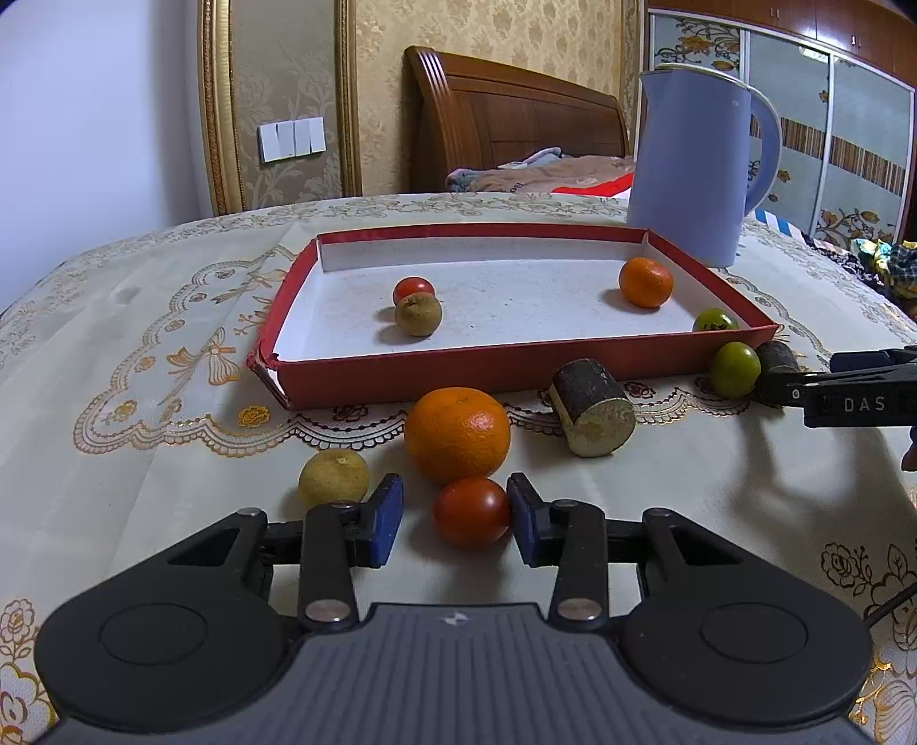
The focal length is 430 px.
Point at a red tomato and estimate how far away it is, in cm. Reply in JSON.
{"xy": [473, 508], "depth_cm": 14.6}
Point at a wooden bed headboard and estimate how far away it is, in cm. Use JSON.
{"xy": [485, 114], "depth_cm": 123.9}
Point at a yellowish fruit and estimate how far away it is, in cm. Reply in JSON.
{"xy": [336, 474], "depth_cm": 15.4}
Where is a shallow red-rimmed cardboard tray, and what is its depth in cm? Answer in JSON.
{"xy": [526, 306], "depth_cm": 30.6}
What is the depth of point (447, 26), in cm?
105.9
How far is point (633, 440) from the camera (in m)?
0.198
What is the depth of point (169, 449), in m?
0.180
